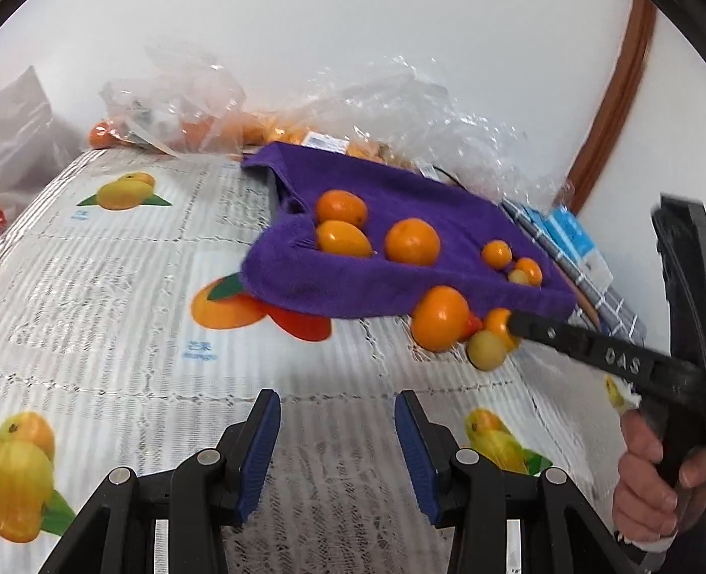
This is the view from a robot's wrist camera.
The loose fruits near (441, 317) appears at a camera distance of 17.6 cm.
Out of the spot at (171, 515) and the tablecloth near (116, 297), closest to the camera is the spot at (171, 515).
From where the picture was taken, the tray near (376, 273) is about 17.7 cm away.
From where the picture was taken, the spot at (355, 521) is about 9.9 cm away.
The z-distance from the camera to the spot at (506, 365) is 21.4 cm.
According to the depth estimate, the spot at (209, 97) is 22.7 cm from the camera.
